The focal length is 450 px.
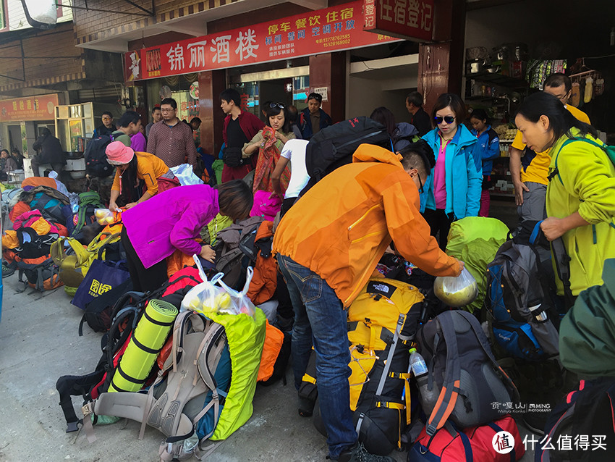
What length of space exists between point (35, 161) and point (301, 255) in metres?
10.3

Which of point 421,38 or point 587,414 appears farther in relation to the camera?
point 421,38

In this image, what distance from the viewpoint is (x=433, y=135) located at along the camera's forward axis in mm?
3891

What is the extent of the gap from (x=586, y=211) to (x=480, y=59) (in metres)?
4.40

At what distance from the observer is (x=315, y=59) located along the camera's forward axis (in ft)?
24.2

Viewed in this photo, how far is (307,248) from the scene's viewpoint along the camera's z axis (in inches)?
84.8

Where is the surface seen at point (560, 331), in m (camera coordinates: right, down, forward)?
(0.82, 0.33, 1.46)

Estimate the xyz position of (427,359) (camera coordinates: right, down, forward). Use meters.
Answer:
(0.64, 0.69, 2.40)

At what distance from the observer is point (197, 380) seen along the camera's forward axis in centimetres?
255

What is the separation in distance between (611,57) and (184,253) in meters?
10.1

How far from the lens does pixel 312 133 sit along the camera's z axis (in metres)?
6.64

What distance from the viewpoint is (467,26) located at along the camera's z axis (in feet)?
19.5

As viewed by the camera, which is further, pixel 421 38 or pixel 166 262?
pixel 421 38

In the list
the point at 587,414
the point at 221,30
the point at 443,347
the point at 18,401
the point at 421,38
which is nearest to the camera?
the point at 587,414

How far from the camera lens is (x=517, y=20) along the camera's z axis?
740 cm

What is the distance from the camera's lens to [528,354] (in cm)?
251

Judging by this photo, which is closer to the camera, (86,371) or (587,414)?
(587,414)

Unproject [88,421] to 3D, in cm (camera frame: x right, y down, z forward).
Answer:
(-125, 109, 256)

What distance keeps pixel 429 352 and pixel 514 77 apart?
224 inches

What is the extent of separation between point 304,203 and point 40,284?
4314 millimetres

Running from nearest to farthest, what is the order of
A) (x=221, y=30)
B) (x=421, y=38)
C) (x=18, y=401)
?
(x=18, y=401) → (x=421, y=38) → (x=221, y=30)

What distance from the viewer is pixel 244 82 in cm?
918

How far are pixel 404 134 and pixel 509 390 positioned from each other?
3.00 metres
